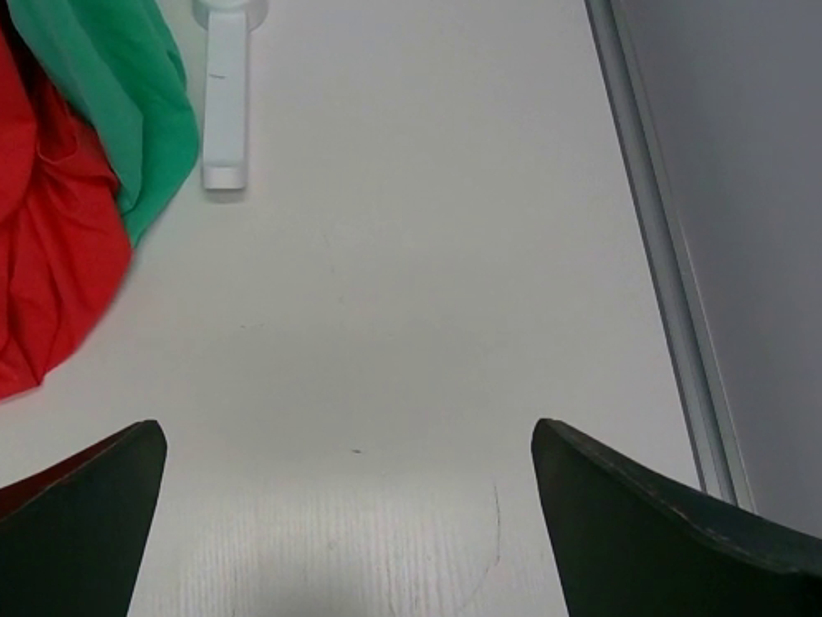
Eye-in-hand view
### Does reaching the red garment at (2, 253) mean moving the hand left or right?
Left

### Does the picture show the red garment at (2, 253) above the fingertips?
Yes

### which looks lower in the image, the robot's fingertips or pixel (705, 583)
Pixel (705, 583)

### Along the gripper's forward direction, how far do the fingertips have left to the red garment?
Approximately 22.5cm

